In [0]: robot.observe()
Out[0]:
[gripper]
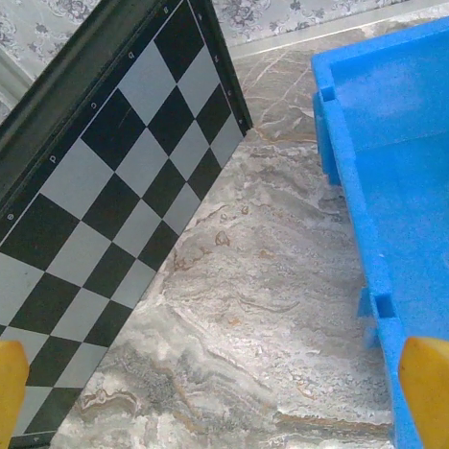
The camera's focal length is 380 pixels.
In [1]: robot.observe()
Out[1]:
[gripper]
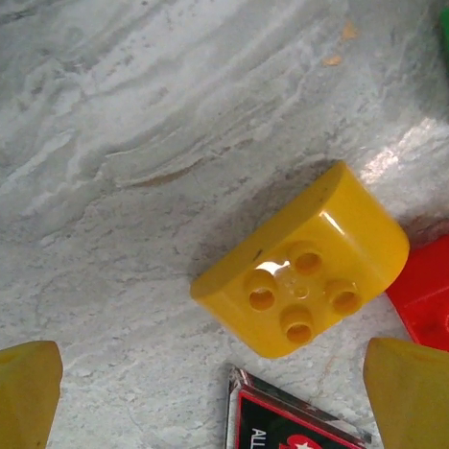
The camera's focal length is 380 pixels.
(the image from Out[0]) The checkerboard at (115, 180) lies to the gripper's left.
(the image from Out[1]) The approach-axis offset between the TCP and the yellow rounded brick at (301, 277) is two centimetres.
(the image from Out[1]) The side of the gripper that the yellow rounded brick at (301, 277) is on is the right.
